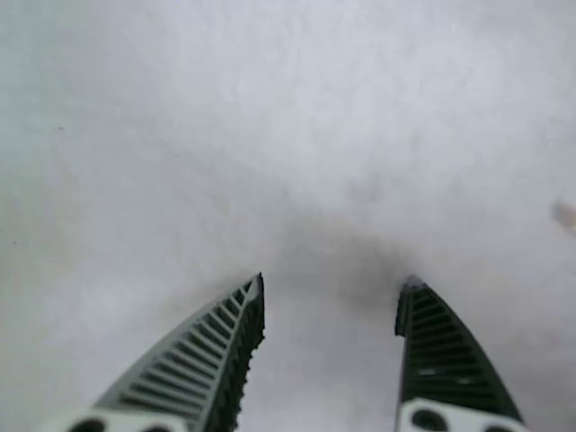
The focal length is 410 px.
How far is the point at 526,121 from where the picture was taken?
0.12 meters

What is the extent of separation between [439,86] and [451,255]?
0.05 m

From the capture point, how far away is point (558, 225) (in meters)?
0.12

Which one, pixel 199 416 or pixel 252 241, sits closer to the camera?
pixel 199 416

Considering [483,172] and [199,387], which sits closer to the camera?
[199,387]

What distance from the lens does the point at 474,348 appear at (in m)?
0.10

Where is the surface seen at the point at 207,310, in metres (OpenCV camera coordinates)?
(-0.019, 0.026, 0.108)

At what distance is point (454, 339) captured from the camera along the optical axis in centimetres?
10.1

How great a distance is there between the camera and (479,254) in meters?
0.12

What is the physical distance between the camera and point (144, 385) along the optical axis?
85 millimetres

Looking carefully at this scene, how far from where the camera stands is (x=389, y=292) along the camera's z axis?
0.13 m

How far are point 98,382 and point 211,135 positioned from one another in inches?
3.65

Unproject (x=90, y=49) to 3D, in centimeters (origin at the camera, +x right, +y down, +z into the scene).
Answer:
(-5.2, -4.5, 11.3)

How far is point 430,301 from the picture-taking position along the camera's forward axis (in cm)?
11.7

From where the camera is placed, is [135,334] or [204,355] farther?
[135,334]

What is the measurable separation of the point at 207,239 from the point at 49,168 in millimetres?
51

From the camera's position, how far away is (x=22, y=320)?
5.30 inches

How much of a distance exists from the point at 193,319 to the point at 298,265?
0.04 metres

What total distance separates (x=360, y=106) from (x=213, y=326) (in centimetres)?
7.2

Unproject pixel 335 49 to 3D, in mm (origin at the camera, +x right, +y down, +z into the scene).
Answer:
(15, -44, 112)

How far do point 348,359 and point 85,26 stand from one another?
4.97 inches
